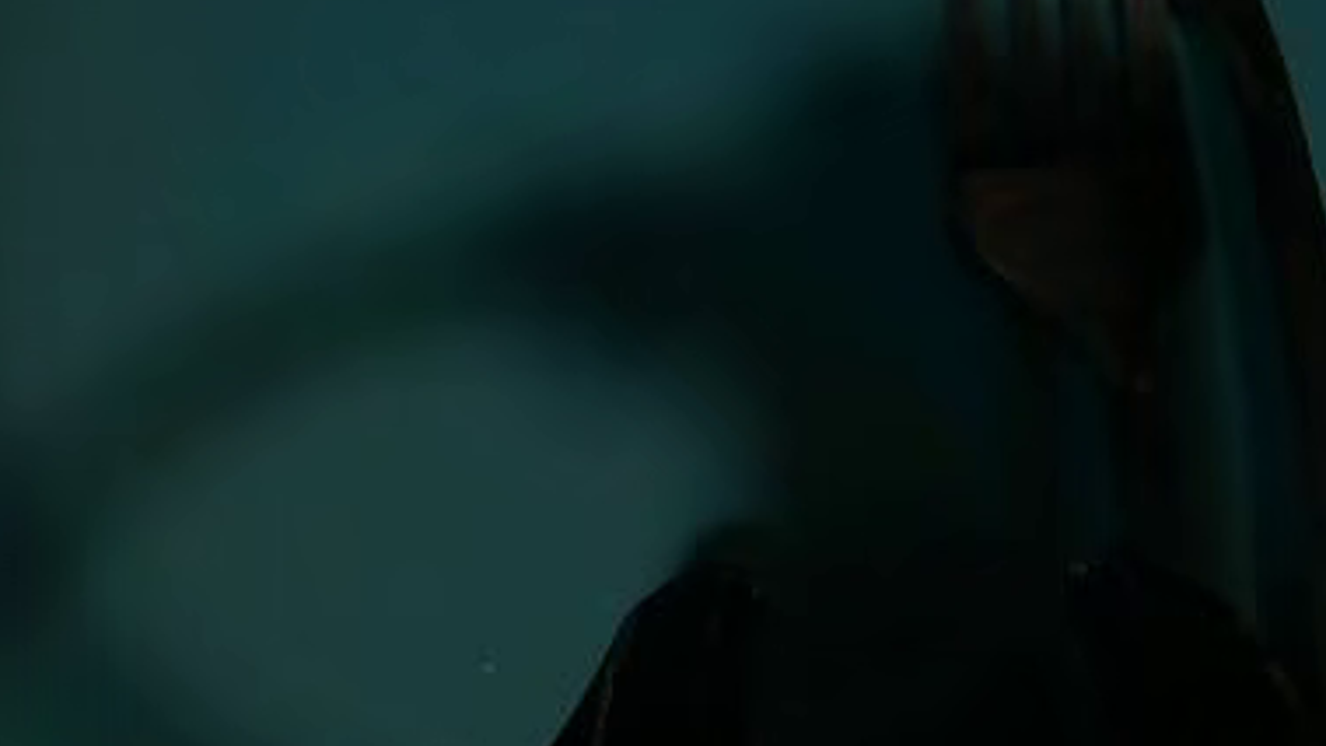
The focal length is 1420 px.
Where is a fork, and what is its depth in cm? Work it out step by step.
Pixel: (1068, 124)
Endpoints: (948, 195), (1186, 156)
Size in the image = √((1186 − 948)² + (195 − 156)²) = 241 px
True size ≈ 2.2 cm
Distance from the camera = focal length × true size ÷ size in the image = 1420 × 2.2 ÷ 241 = 13.0 cm
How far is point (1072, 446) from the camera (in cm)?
12.2
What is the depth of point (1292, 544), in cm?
10.6
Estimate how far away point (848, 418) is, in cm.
12.5
